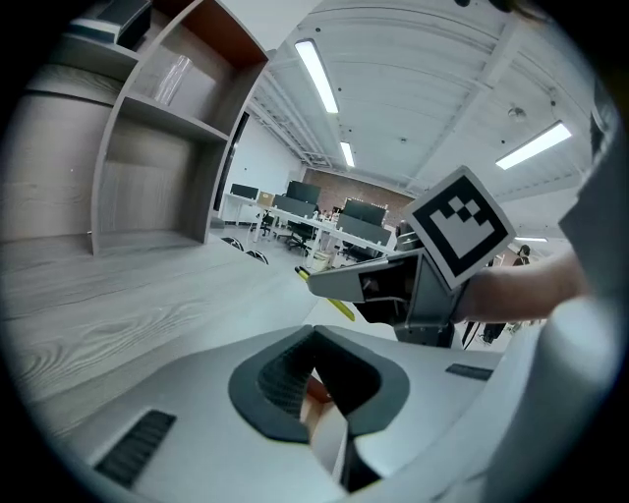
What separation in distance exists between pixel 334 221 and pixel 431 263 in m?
2.304

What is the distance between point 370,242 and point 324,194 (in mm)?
3266

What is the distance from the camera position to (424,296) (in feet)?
0.271

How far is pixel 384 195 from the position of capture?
4.273 m

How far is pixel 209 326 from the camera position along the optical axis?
13.8 centimetres

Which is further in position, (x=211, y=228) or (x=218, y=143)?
(x=211, y=228)

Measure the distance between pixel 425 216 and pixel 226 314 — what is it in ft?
0.754

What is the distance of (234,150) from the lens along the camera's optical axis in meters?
2.653

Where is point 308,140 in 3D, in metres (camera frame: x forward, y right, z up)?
(3.349, -0.132, 2.739)

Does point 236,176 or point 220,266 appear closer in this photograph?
point 220,266

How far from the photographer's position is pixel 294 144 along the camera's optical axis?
3.675 meters

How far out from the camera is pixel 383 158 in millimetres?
3219

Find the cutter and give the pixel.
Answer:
(340, 307)

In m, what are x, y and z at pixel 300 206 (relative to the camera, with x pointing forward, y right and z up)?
(2.375, -0.213, 0.662)

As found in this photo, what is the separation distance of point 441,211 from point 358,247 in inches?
102.84

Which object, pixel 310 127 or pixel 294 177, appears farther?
pixel 294 177

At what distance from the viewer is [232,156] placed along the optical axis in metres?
2.680

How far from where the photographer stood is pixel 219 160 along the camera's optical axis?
0.292m
